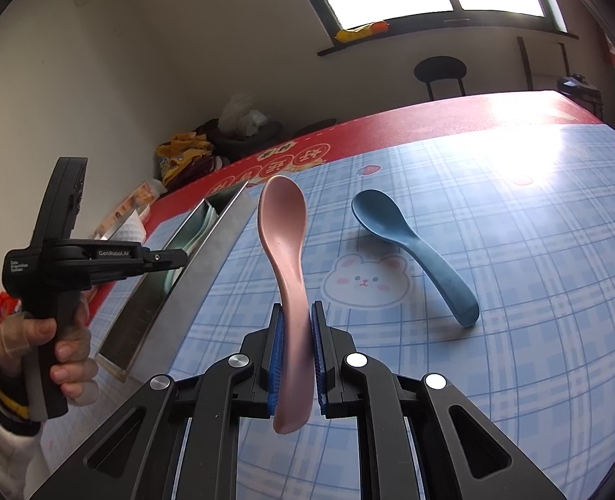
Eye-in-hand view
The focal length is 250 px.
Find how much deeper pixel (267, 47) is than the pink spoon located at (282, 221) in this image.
77.9 centimetres
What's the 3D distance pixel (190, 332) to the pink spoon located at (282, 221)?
15.2 centimetres
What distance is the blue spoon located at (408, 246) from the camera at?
16.0 centimetres
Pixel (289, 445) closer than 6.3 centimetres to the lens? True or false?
false
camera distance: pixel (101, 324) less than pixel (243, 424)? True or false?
false
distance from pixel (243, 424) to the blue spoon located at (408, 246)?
15.8 centimetres
